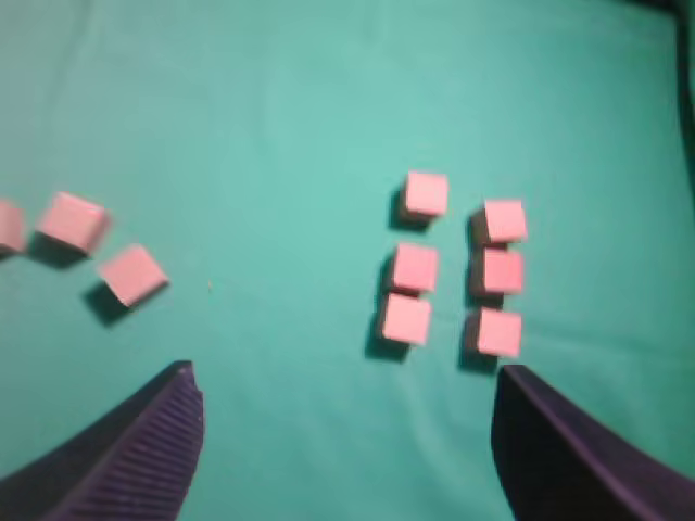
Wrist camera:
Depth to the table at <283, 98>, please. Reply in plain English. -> In camera coordinates, the table at <283, 98> has a depth of 411 mm.
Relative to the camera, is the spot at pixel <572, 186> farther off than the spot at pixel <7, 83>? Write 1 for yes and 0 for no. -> 1
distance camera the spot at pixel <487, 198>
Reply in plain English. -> By my estimate, the spot at pixel <487, 198> is 422 mm from the camera.
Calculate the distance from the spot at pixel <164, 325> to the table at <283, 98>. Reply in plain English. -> The estimated distance from the table at <283, 98> to the spot at pixel <164, 325> is 189 mm.
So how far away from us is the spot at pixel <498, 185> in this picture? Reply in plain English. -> The photo places the spot at pixel <498, 185> at a depth of 427 mm.
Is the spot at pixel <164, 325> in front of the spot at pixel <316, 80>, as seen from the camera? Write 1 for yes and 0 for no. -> 1
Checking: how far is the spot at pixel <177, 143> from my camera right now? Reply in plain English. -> From where the picture was taken, the spot at pixel <177, 143> is about 387 mm away.
